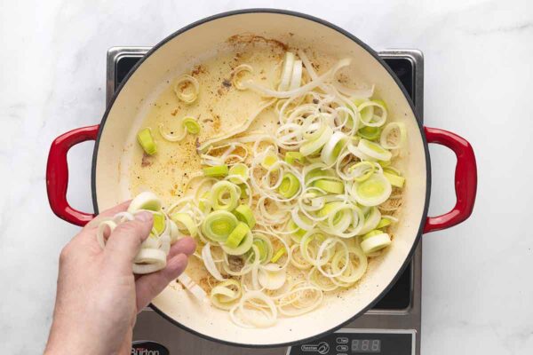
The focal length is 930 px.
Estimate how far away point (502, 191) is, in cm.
92.3
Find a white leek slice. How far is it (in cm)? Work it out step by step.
Pixel: (254, 311)
Endpoints: (229, 311), (276, 310)
Size in pixels = √((276 − 229)² + (311 − 310)²) = 47 px
Real size ≈ 4.5 cm
Distance from the camera = focal length × real size / size in pixels = 930 × 4.5 / 47 = 89.0 cm
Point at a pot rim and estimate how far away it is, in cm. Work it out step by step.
Pixel: (389, 72)
Endpoints: (186, 27), (373, 303)
Size in pixels = √((373 − 186)² + (303 − 27)²) = 333 px
Real size ≈ 29.8 cm
Distance from the camera = focal length × real size / size in pixels = 930 × 29.8 / 333 = 83.2 cm
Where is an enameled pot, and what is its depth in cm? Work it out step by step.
Pixel: (306, 37)
Endpoints: (60, 137), (469, 215)
Size in pixels = √((469 − 60)² + (215 − 137)²) = 416 px
Real size ≈ 39.0 cm
Distance from the camera = focal length × real size / size in pixels = 930 × 39.0 / 416 = 87.2 cm
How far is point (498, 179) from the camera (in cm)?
92.3
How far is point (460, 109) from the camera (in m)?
0.92
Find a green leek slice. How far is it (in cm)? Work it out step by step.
Pixel: (372, 190)
Endpoints: (353, 195), (390, 185)
Size in pixels = √((390 − 353)² + (195 − 185)²) = 38 px
Real size ≈ 3.6 cm
Distance from the camera = focal length × real size / size in pixels = 930 × 3.6 / 38 = 88.1 cm
